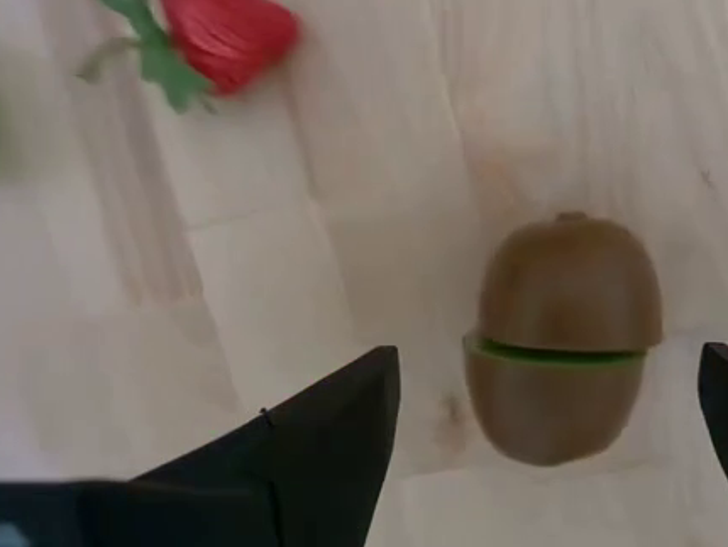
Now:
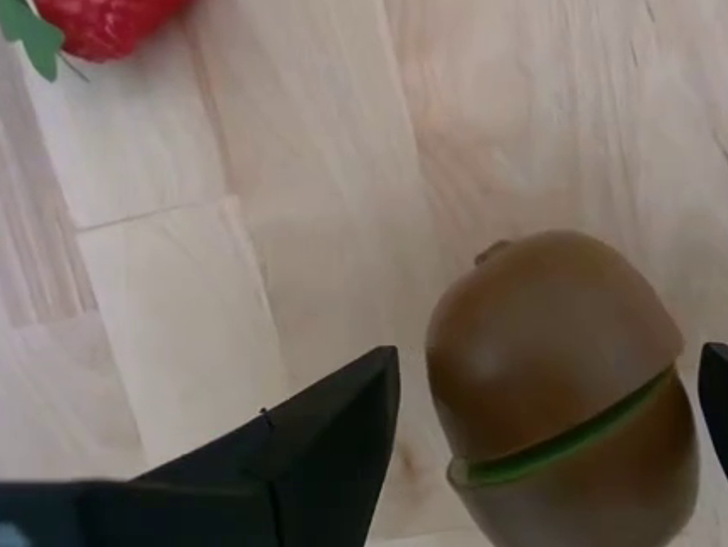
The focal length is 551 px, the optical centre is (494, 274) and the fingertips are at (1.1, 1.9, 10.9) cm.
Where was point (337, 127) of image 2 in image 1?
[400, 145]
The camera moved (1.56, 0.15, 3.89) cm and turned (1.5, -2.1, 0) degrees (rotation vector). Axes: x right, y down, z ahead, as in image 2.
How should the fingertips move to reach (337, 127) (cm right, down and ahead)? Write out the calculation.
In image 1: (400, 145)
Lens distortion: small
With the camera's turn undone = (400, 145) rotated by (-1.5, 2.1, 0) degrees = (421, 161)
Disparity in x = 421 - 337 = 84 px
Pixels from centre = 421 - 494 = -73 px
Depth = (focal length · move right - pixels from centre · move ahead) / disparity = (551 · 1.56 - (-73) · 3.89) / 84 = (859.56 - (-283.97)) / 84 = 1143.53 / 84 = 13.6 cm
Right of the camera = (x - centre x) · depth / focal length = (337 - 494) · 13.6 / 551 = -3.9 cm
Down from the camera = (y - centre y) · depth / focal length = (127 - 274) · 13.6 / 551 = -3.6 cm
From the fingertips = (right, down, depth) - fingertips = (-3.9, -3.6, 13.6) - (1.1, 1.9, 10.9) = (-5.0, -5.5, 2.7) cm
Between the fingers? no
